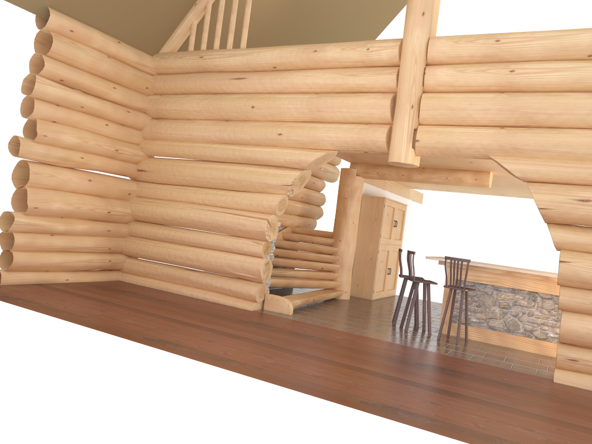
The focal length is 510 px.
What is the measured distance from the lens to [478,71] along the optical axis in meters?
7.11

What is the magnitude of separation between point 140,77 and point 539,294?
7.95m

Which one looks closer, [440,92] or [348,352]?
[348,352]

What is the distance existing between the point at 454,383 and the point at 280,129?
4788 millimetres

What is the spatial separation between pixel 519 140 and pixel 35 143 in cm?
719

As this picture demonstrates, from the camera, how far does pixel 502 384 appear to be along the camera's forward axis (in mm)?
5871

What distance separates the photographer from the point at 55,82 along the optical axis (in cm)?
820

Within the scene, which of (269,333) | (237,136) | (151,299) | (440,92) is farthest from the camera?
(237,136)

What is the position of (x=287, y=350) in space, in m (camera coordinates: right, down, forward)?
(-0.11, 1.54, 6.15)

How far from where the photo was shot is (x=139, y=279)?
382 inches

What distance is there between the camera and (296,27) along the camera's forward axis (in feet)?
39.2

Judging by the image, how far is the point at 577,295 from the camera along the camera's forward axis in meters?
6.33

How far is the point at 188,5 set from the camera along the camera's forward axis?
9617mm

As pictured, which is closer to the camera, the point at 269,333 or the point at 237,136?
the point at 269,333

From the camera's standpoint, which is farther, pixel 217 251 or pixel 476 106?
pixel 217 251

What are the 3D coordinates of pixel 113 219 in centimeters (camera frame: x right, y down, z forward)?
(-341, -5, 959)

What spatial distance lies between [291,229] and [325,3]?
210 inches

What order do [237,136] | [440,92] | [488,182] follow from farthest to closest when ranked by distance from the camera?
[488,182] → [237,136] → [440,92]

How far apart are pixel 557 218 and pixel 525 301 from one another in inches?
84.5

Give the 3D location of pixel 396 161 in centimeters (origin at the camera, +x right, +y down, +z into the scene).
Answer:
(145, -88, 741)

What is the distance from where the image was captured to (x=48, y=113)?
26.9 feet

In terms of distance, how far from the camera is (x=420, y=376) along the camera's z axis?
5761mm

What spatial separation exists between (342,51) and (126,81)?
4.08 metres
